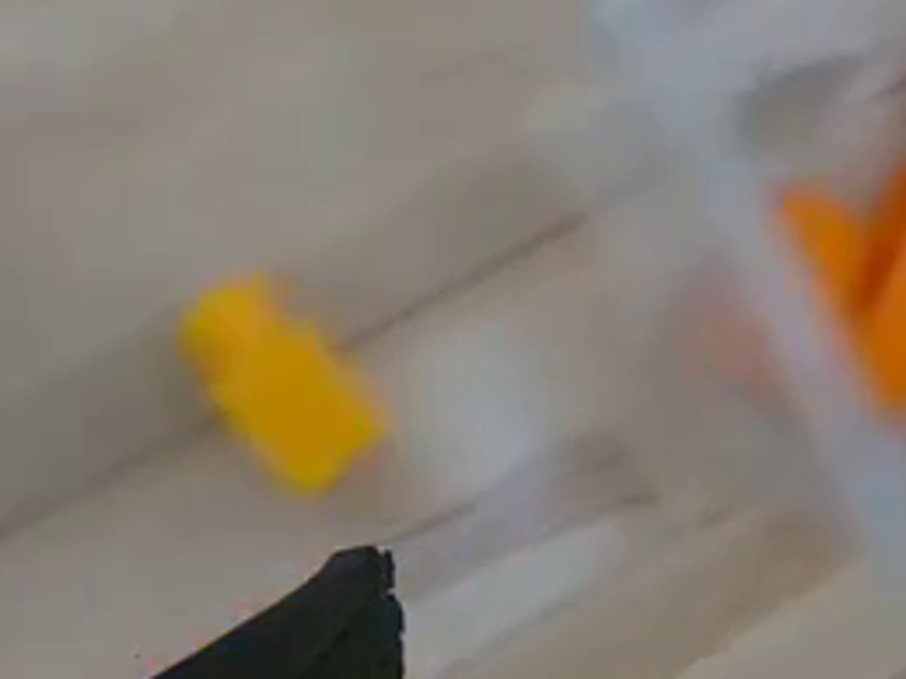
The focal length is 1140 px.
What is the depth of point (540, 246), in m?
0.35
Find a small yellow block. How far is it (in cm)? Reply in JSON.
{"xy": [281, 386], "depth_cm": 29.8}
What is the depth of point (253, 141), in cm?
32.3
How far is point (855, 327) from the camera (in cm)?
34.3
